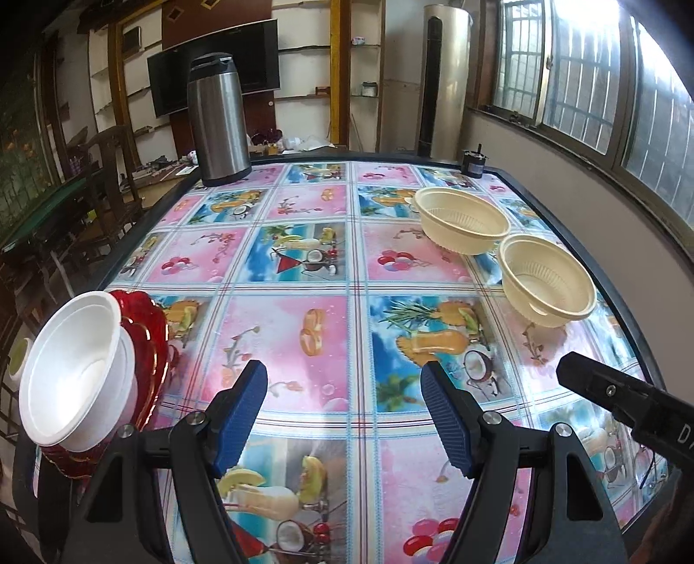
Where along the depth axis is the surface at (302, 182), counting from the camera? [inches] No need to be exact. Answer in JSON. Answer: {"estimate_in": 19}
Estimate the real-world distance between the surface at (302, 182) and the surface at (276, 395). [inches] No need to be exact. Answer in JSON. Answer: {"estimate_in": 17}
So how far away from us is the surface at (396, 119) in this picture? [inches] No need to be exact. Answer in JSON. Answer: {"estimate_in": 74}
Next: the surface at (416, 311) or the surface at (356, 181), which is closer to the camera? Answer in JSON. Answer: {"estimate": "surface at (416, 311)"}
